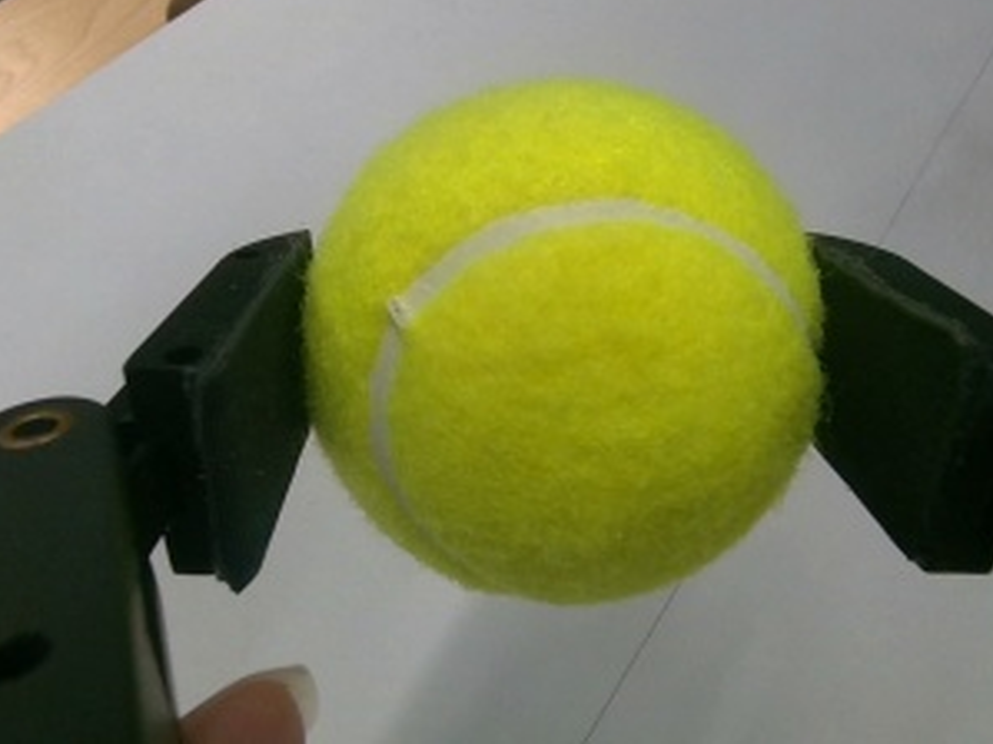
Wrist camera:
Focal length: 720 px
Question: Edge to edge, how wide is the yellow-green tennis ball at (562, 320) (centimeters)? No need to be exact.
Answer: Roughly 7 cm.

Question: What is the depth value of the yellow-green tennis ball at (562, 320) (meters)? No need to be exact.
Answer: It's about 0.08 m away.

